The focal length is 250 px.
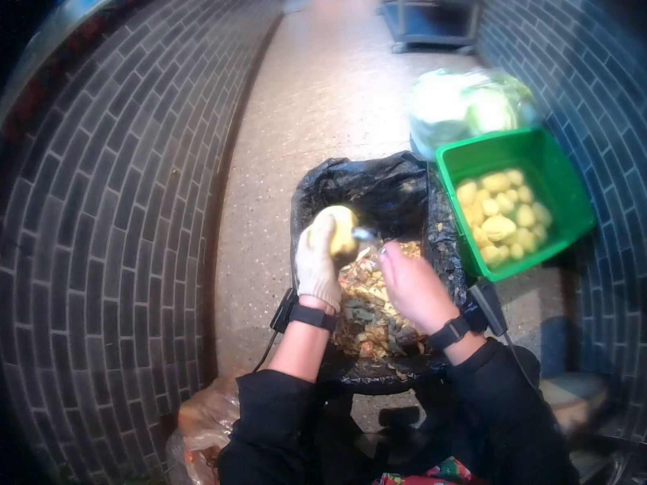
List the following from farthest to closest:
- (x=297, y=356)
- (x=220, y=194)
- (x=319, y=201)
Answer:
(x=220, y=194)
(x=319, y=201)
(x=297, y=356)

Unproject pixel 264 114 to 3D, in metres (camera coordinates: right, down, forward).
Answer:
(-0.330, -0.684, 1.190)

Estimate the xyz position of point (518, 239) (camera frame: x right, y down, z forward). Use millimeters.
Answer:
(628, -13, 626)

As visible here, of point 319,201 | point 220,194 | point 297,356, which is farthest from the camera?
point 220,194

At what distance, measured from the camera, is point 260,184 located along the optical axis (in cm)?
105.7

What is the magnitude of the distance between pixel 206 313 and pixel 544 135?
4.651 ft

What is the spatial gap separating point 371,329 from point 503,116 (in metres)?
0.799

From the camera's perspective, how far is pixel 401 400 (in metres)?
0.695

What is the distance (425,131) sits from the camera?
28.92 inches

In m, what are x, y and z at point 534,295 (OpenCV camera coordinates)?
(0.755, 0.195, 0.644)

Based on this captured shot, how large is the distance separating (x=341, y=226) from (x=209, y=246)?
0.815 metres

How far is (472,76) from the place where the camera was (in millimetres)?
596

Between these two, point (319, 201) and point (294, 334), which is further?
point (319, 201)

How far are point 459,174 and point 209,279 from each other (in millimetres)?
1033

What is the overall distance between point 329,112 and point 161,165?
0.803 meters

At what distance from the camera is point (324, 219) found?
341 mm

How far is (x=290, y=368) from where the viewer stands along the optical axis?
29.6cm

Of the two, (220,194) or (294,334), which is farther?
(220,194)

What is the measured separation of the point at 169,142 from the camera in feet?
2.323

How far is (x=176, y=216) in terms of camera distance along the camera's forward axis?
0.769 meters

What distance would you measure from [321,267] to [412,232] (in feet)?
1.850

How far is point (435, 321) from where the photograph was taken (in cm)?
25.0
